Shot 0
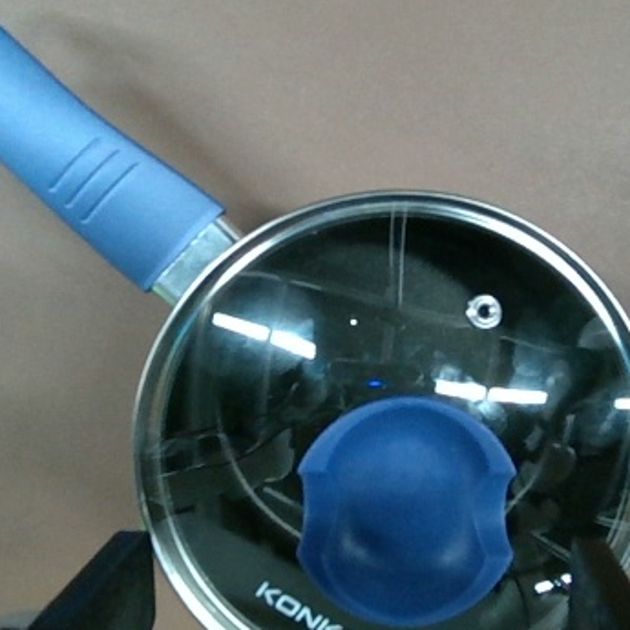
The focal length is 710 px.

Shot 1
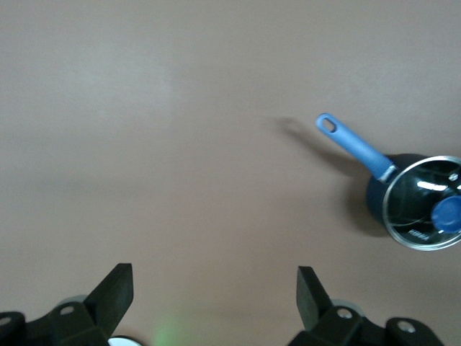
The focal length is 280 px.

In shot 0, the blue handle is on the left.
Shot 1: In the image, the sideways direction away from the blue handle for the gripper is left.
